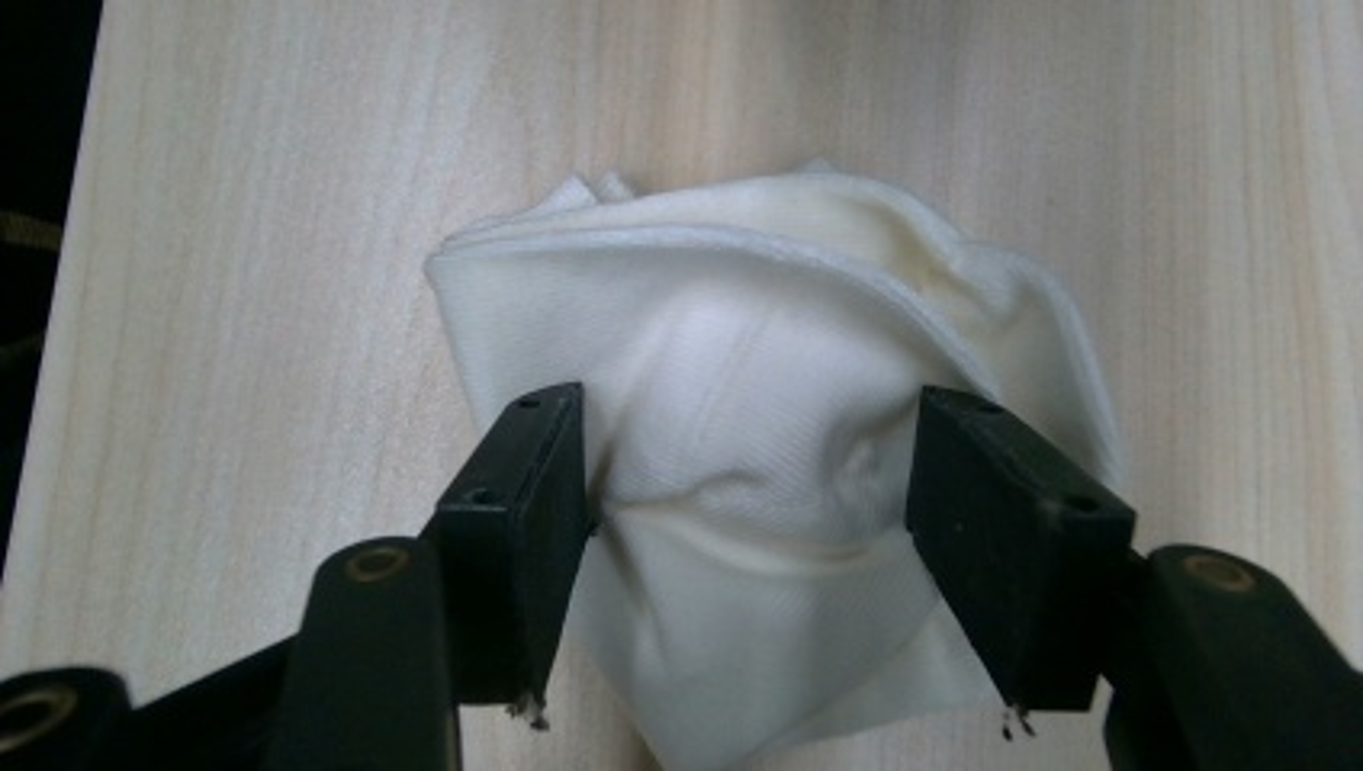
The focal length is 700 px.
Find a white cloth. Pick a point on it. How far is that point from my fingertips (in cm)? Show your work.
Where the fingertips would meet: pixel (736, 426), depth ≈ 11.2 cm
White cloth: pixel (753, 306), depth ≈ 8.8 cm
Forward = object depth - fingertip depth = 8.8 - 11.2 = -2.4 cm
Right of the fingertips ≈ 0.0 cm
Down from the fingertips ≈ -1.6 cm
Distance = √(forward² + right² + down²) = √((-2.4)² + 0.0² + (-1.6)²) = 2.9 cm
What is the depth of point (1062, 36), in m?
0.134
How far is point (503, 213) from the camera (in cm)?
12.3
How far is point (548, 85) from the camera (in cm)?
12.6
